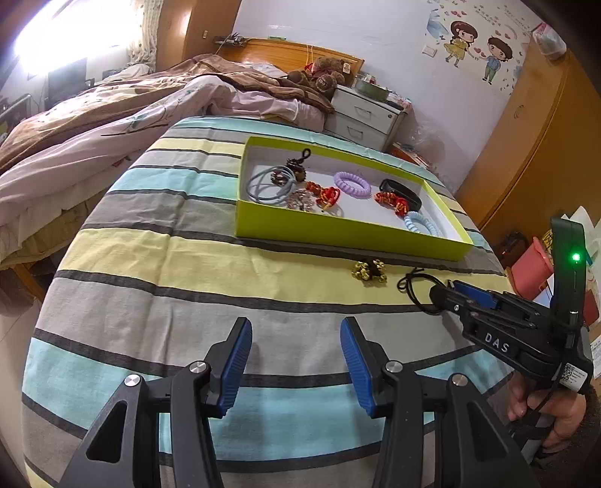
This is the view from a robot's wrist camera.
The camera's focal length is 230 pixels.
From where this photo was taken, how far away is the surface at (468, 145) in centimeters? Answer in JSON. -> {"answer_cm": 115.4}
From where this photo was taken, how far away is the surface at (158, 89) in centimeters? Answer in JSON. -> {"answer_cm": 58.9}
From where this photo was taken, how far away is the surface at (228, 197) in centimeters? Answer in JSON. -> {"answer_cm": 20.7}
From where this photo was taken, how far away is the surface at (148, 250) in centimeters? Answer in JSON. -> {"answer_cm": 14.3}
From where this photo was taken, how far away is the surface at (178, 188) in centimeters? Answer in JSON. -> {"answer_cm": 19.4}
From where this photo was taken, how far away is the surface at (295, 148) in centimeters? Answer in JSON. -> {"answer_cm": 27.0}
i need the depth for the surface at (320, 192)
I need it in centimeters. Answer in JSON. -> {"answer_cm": 24.1}
